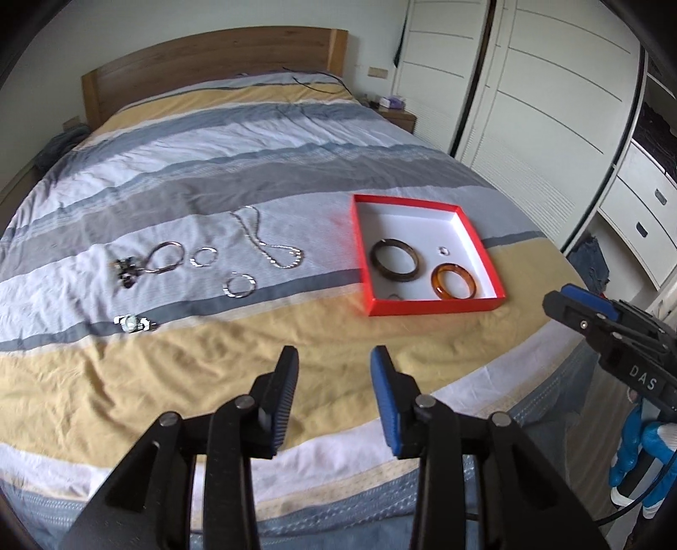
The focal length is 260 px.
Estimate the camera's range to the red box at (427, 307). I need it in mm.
I'd say 309 millimetres.
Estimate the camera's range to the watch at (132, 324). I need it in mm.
I'd say 254 millimetres.
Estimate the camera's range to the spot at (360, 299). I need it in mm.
I'd say 327 millimetres.
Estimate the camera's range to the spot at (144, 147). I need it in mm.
I'd say 629 millimetres.
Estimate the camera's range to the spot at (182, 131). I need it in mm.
I'd say 701 millimetres.
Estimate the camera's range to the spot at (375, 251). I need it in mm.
I'd say 377 millimetres.
